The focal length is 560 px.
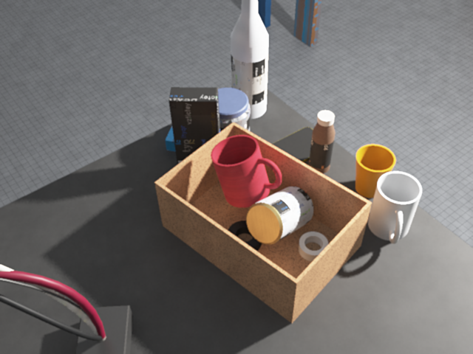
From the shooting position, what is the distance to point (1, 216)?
104.5cm

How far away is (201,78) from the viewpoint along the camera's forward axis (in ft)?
9.191

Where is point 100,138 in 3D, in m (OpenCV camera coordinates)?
(-0.618, -0.176, 2.515)

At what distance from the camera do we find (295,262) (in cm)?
96.2

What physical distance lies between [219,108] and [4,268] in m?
0.519

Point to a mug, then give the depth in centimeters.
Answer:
(394, 211), 93.5 centimeters

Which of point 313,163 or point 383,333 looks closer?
point 383,333

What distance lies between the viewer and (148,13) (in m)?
3.223

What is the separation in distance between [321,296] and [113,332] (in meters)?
0.338

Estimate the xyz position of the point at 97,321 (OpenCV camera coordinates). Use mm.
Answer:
(-199, 208, 793)

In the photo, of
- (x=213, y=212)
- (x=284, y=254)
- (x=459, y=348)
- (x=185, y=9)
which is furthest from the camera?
(x=185, y=9)

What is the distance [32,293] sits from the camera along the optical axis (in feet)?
3.057

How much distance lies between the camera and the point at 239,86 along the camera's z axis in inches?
45.72

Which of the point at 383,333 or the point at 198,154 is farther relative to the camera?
the point at 198,154

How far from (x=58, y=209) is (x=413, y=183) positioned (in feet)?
2.145

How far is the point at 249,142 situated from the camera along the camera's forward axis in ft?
3.148

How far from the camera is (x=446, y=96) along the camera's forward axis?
2.676 metres

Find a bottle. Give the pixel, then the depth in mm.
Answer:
[322,142], 1043 mm

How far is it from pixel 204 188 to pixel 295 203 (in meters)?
0.202
